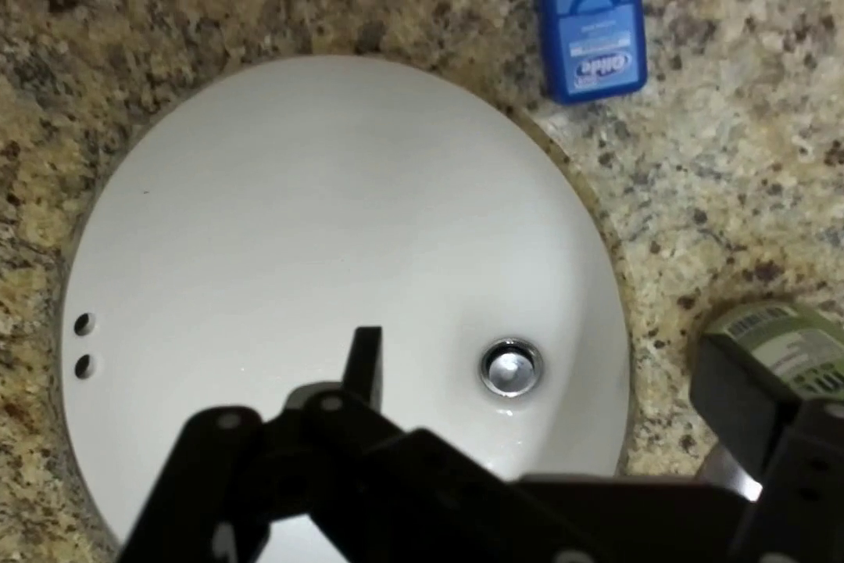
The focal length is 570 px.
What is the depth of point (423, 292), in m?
0.42
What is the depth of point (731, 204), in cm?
27.2
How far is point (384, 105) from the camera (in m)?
0.28
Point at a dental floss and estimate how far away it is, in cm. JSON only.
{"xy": [596, 51], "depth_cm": 24.1}
